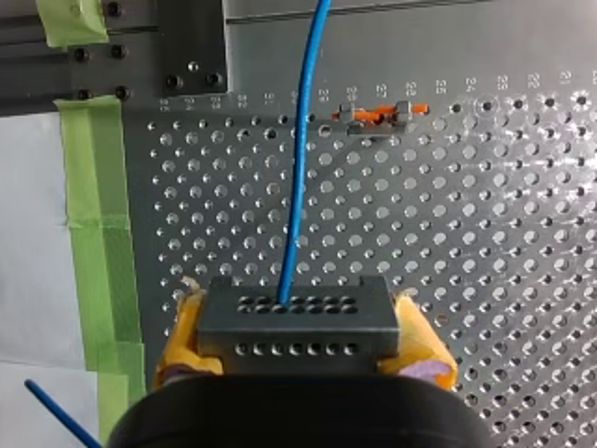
The z-distance from the camera to point 398,45 is 39.1 cm.
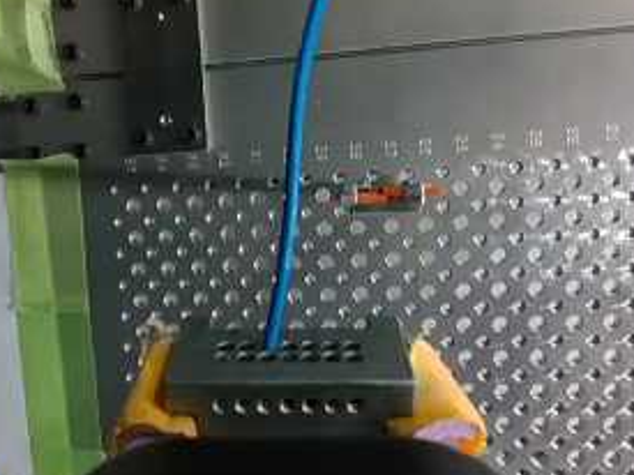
The z-distance from the camera to point 559,448 is 41.2 cm.
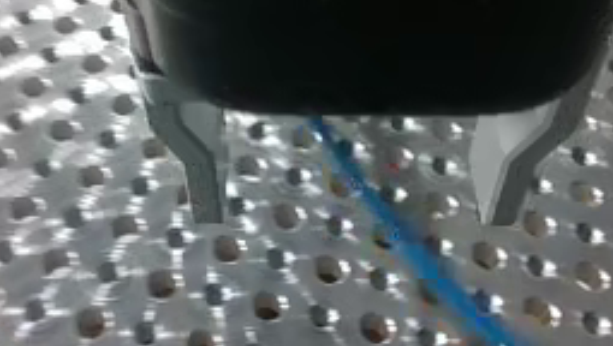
The z-distance from the camera to point 609,325 is 19.7 cm.
